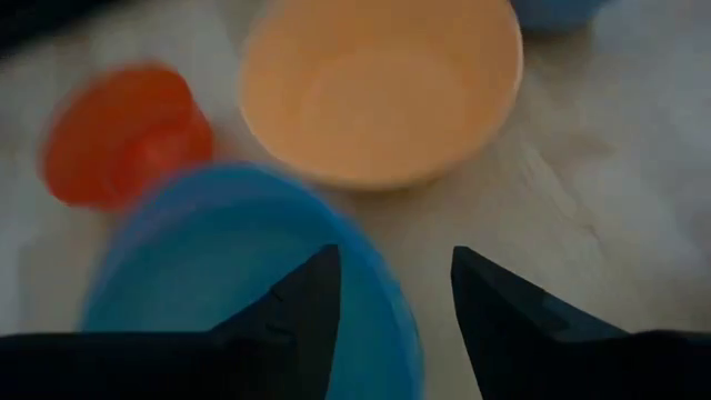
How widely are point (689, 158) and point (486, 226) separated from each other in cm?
13.3

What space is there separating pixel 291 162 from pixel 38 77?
33.6 cm

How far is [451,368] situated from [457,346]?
0.01 metres

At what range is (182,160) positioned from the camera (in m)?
0.27

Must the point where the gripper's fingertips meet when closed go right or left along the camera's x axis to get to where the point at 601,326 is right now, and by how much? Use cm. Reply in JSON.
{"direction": "right", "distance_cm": 3.0}

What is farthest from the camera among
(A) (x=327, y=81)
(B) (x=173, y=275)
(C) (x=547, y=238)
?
(A) (x=327, y=81)

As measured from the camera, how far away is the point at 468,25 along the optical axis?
23.3 centimetres

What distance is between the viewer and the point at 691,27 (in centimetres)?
25.5

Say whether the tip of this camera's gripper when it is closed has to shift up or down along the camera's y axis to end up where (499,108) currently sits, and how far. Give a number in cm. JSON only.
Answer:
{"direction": "up", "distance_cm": 6.8}

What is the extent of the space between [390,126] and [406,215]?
69 millimetres

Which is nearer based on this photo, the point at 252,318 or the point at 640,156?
the point at 252,318

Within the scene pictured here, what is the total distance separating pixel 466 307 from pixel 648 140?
225 millimetres

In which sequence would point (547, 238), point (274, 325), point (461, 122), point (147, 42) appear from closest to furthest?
point (274, 325)
point (547, 238)
point (461, 122)
point (147, 42)

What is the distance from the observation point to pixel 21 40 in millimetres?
372

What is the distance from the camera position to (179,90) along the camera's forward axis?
0.888ft

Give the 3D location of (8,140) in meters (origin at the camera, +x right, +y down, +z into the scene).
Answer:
(-0.321, -0.057, 0.329)

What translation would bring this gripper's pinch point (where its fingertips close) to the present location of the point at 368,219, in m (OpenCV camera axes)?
(-0.004, -0.007, 0.136)

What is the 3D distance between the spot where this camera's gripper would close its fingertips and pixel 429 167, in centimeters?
9.3

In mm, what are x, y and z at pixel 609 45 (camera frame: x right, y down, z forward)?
(183, -115, 261)

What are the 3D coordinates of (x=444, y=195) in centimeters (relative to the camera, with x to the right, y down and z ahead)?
(5.8, -0.5, 24.3)

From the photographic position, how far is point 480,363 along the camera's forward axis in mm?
84

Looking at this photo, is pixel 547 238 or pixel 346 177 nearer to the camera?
pixel 346 177

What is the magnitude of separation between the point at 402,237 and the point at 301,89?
0.436 ft

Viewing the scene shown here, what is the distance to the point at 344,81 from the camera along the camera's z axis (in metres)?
0.28

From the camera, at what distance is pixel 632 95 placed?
0.24 m

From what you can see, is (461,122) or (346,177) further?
(461,122)

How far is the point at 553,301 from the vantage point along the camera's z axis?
6.9cm
